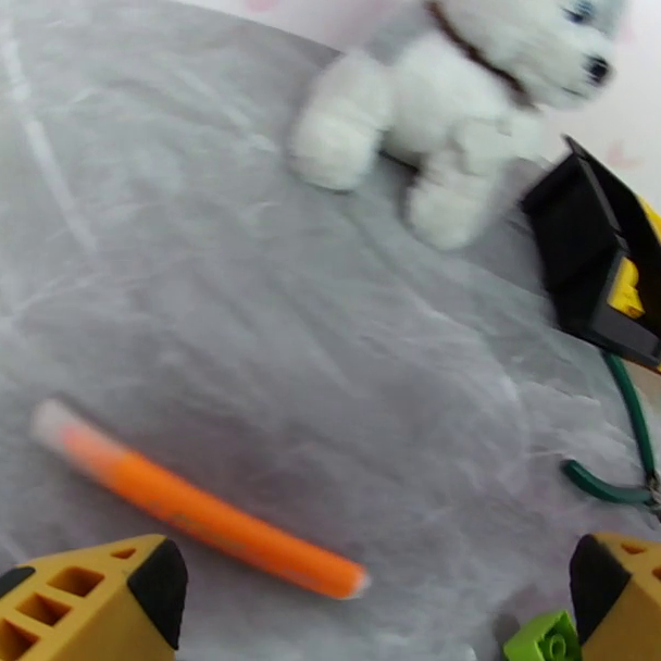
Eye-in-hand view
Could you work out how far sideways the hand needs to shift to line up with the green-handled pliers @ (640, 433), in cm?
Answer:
right 20.9 cm
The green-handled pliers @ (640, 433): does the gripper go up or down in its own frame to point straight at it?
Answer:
down
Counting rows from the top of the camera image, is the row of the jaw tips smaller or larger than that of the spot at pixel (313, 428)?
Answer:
larger
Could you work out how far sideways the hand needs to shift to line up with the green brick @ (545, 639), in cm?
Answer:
right 7.4 cm
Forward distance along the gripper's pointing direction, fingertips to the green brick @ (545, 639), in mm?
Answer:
25 mm
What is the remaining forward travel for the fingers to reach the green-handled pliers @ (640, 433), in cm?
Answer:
19.0 cm
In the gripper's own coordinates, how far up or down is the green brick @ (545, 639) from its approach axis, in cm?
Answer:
down 11.6 cm
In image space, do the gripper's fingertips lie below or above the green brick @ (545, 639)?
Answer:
above
